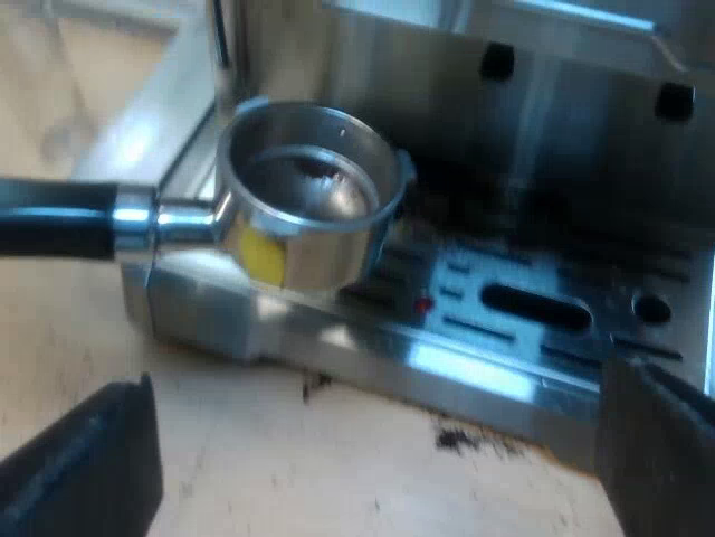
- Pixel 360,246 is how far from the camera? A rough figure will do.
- Looks like 0.21m.
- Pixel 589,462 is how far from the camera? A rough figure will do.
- Looks like 0.35m.
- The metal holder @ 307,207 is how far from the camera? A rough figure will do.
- Looks like 0.24m.
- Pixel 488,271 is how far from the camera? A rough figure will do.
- Looks like 0.36m.
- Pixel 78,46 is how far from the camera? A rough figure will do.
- Looks like 0.55m.
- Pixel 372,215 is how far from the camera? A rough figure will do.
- Looks like 0.21m.
